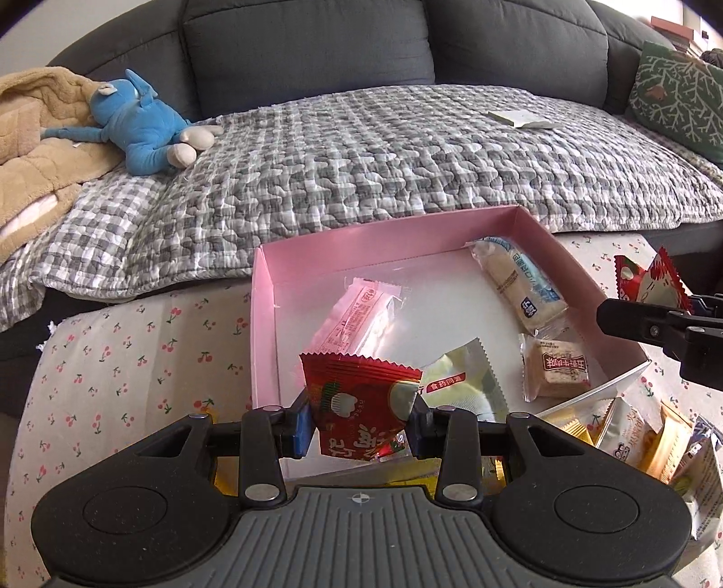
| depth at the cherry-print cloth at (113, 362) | 26 centimeters. |
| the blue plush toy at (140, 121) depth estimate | 43 centimeters. |
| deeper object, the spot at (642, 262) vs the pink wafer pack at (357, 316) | The spot at (642, 262). |
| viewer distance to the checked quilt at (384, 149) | 35 centimeters. |
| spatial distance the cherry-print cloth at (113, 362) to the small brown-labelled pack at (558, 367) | 38 centimeters. |
